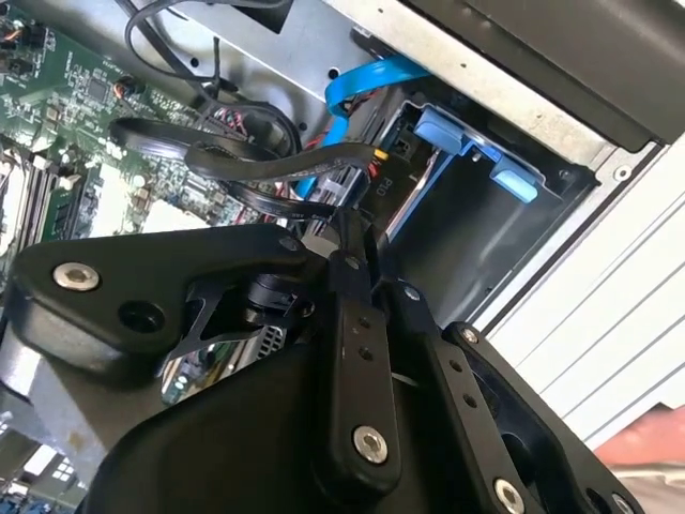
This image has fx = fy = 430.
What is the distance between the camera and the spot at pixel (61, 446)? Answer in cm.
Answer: 6.6 centimetres
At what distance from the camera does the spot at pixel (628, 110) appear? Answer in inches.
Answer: 4.9 inches
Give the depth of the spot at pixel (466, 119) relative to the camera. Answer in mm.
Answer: 142 millimetres
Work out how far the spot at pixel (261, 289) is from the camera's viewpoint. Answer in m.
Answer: 0.108 metres
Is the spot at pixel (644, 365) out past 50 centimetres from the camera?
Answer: no
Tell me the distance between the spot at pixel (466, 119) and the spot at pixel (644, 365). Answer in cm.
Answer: 34.3 centimetres
